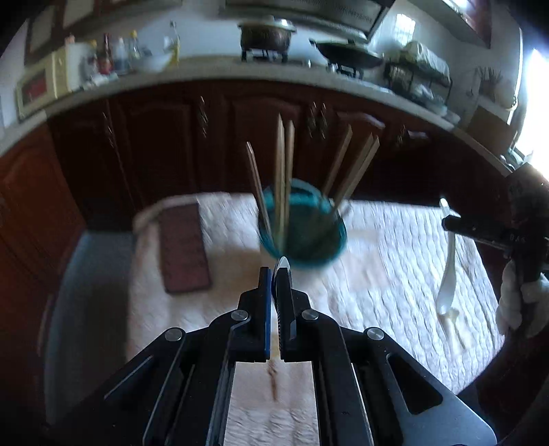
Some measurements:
camera to the cup located at (302, 226) distance pls
Answer in inches. A rough figure will do.
=> 12 inches.
Depth-wise, how much farther is pixel (416, 92) than the dark flat case located at (184, 247) (inches)? A rough figure will do.
=> 22 inches.
Pixel (151, 70) is how far from the camera (inches)? A rough figure will do.
=> 20 inches.
Is pixel (416, 172) more in the foreground than the quilted cloth located at (377, 274)? Write 1 for yes and 0 for no.
=> 0
distance from camera to pixel (101, 140) (inches)? A rough figure will do.
=> 23 inches.
Compute the depth difference, pixel (242, 88) minus pixel (305, 284). Answer in inches. A rough figure will do.
=> 10 inches.
Camera distance of pixel (395, 186) (inches)? A rough figure will do.
=> 39 inches.
